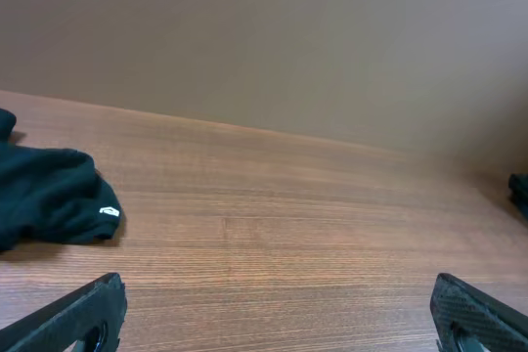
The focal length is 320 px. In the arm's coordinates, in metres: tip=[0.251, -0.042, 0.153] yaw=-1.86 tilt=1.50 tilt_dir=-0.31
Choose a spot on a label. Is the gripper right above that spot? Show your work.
Label: at (110, 211)
Going straight down, the gripper lands: below the image
Error right in the image ≈ -0.135 m
Error up in the image ≈ 0.186 m
Image right, in the arm's axes = (cos(yaw), sin(yaw)) = (cos(-1.86), sin(-1.86)) = (-0.285, -0.958)
Image up, in the arm's axes = (-sin(yaw), cos(yaw)) = (0.958, -0.285)
Move = error right × image right + error up × image up = -0.135 × (-0.285, -0.958) + 0.186 × (0.958, -0.285) = (0.217, 0.076) m
Goal = tip + move = (0.251, -0.042) + (0.217, 0.076) = (0.468, 0.034) m
Distance to move = √(0.217² + 0.076²) = 0.230 m
Lined up (within 0.02 m)? 0.230 ≥ 0.02, so no
